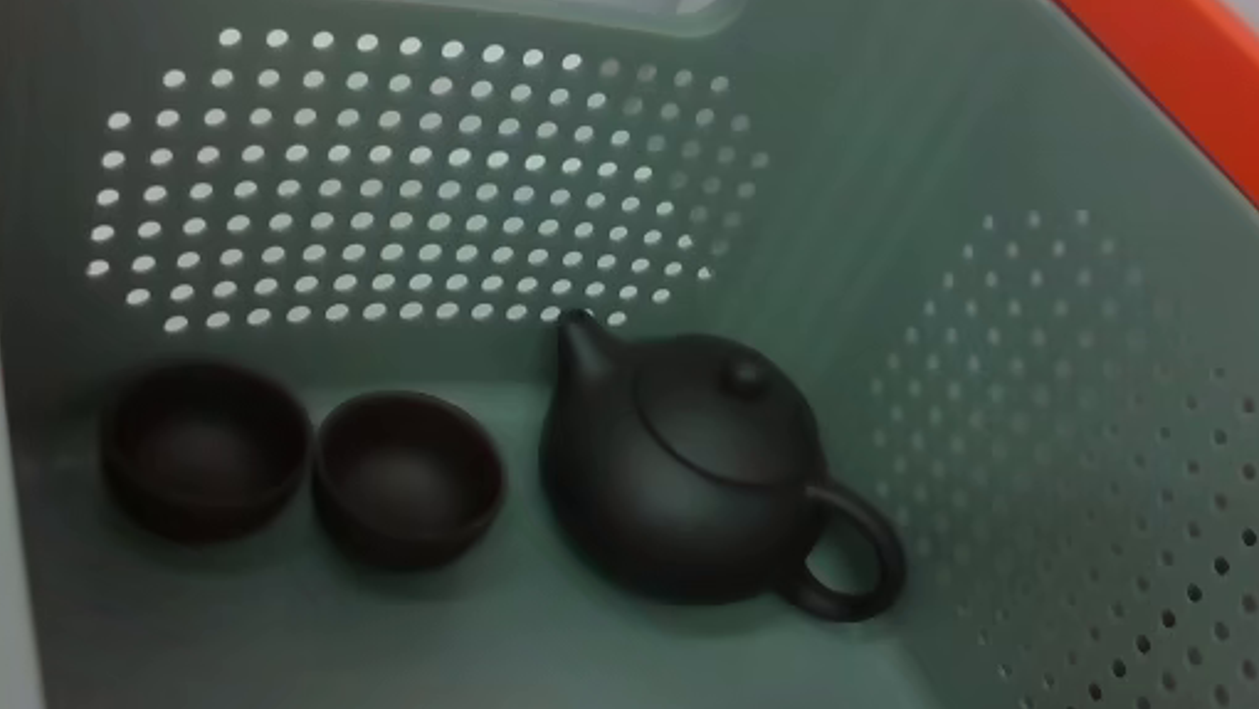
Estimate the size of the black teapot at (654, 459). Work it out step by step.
Physical span ≈ 8.4 cm
Edges: (541, 442), (848, 490)
Span in pixels = √((848 - 541)² + (490 - 442)²) = 311 px
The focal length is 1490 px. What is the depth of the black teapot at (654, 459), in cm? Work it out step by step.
Distance = focal length × physical span / span in pixels = 1490 × 8.4 / 311 = 40.2 cm
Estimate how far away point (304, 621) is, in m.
0.357
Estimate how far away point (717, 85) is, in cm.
37.7
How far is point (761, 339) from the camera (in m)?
0.443
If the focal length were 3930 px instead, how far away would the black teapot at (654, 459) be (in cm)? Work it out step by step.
Distance = focal length × physical span / span in pixels = 3930 × 8.4 / 311 = 106.1 cm
